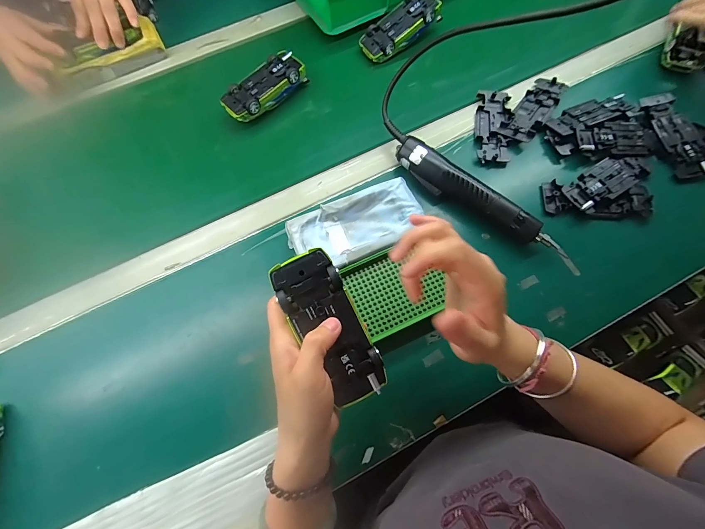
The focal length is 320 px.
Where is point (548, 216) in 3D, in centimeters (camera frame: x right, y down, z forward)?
(25.0, -6.1, 40.9)

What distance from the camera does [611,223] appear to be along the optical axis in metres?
0.403

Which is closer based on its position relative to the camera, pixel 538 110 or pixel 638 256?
pixel 638 256

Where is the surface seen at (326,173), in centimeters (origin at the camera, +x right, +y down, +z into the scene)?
(-3.6, -12.5, 43.8)

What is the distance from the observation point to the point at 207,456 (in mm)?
332

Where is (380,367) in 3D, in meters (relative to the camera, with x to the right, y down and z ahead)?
(0.024, 0.087, 0.269)

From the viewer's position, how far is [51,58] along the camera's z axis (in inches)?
18.14

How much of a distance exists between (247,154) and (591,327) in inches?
20.62

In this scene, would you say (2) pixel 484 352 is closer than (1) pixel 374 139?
Yes

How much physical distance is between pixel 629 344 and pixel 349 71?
0.622 meters

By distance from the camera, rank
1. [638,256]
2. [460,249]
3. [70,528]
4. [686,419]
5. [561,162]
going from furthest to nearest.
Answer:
[561,162]
[638,256]
[70,528]
[686,419]
[460,249]

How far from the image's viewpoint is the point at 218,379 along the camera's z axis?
1.172 feet

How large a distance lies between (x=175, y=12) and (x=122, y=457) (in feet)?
2.905

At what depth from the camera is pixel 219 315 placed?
38.0 centimetres

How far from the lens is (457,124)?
465 millimetres

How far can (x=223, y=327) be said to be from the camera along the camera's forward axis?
0.375 metres

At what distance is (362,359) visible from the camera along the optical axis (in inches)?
10.38

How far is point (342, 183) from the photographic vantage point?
43.8 cm

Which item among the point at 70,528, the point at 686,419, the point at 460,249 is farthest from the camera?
the point at 70,528

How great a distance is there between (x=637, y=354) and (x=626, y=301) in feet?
0.622

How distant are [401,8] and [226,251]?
1.522 feet

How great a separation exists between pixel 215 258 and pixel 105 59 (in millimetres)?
381

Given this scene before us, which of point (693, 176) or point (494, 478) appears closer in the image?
point (494, 478)
